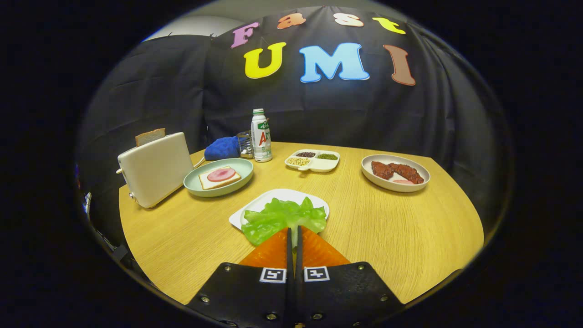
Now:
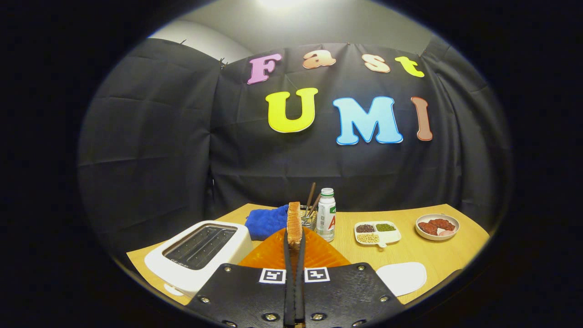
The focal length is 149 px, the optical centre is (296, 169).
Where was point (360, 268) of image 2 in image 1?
on the gripper
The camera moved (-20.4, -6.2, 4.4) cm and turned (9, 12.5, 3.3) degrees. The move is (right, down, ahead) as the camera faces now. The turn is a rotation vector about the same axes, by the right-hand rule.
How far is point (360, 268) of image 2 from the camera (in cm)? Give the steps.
In image 1: it moves with the camera, so can't triangulate
Depth by eye ≈ 5.9 cm
